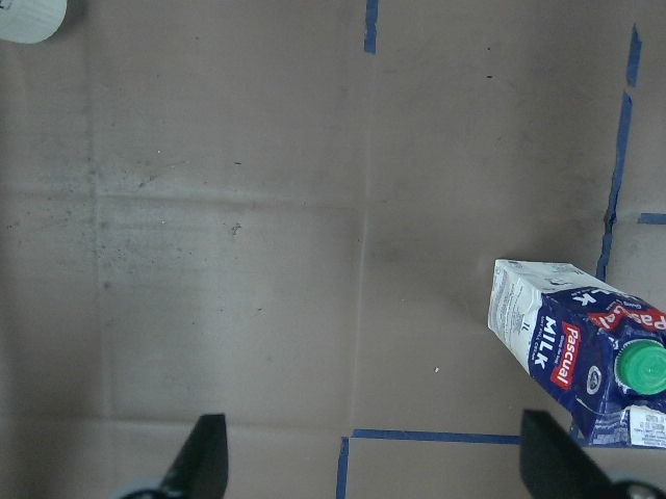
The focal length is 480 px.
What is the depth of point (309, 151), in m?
0.44
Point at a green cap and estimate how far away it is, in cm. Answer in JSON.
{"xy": [641, 359], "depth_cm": 28.0}
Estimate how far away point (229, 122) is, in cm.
43.5
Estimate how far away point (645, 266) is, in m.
0.46
